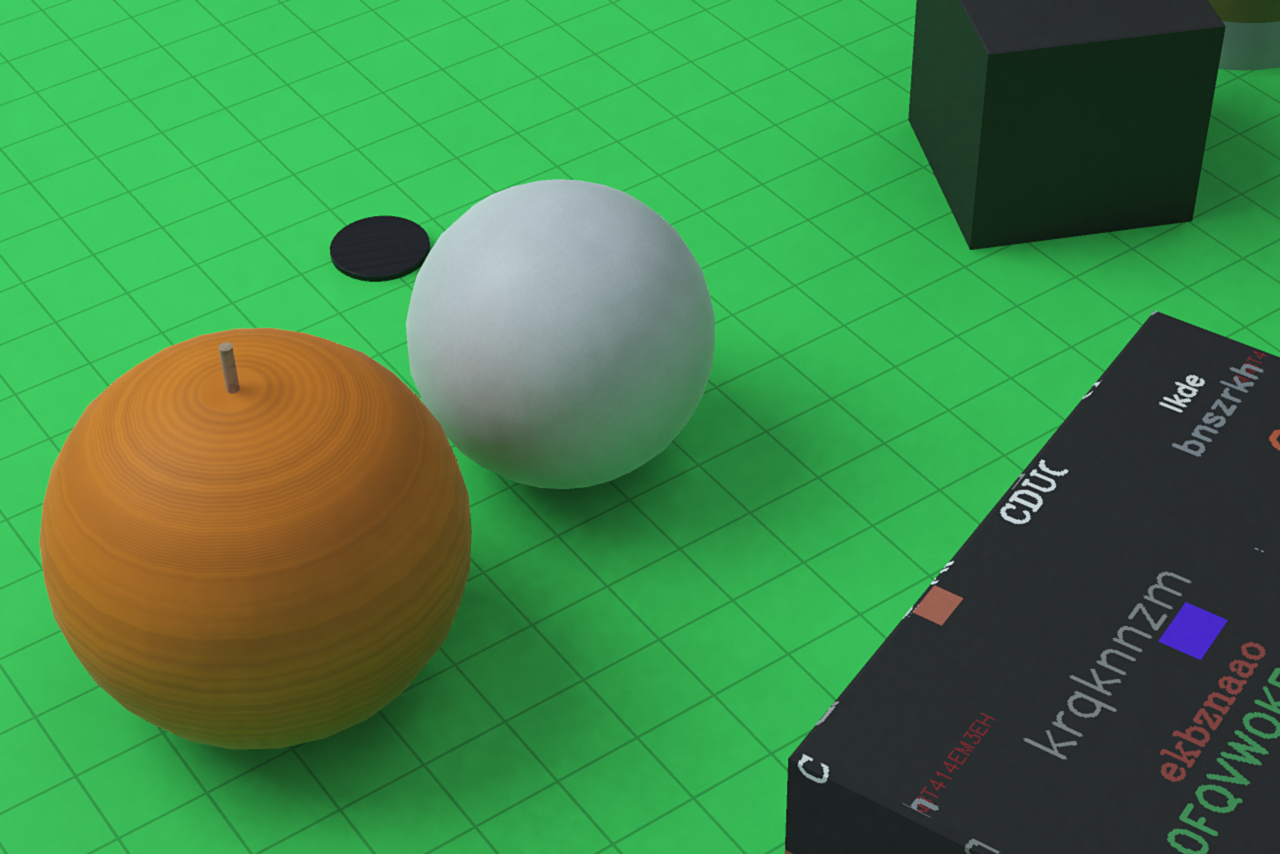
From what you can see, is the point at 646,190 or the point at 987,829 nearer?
the point at 987,829

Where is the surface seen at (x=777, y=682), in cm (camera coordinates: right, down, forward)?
(2.8, 5.2, 48.0)

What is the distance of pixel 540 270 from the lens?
480 millimetres

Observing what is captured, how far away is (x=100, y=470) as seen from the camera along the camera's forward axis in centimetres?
43.0

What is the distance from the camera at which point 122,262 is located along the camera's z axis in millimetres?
587

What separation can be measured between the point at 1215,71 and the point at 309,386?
24.6 cm

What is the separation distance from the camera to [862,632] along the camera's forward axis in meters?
0.49

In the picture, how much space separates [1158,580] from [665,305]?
0.23 metres

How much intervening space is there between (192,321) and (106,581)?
0.15 meters

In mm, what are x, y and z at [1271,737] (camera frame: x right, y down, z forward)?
(67, 33, 249)

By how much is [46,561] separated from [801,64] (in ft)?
0.94

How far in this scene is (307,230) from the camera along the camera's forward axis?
59.6 centimetres

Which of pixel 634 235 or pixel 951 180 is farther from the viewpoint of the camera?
pixel 951 180

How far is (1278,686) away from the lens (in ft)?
0.83

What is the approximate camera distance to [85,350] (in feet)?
1.84

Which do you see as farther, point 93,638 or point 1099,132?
point 1099,132

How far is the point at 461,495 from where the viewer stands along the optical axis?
0.45 m

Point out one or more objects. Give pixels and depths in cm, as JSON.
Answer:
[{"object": "cube", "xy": [1064, 112], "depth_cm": 56.1}]
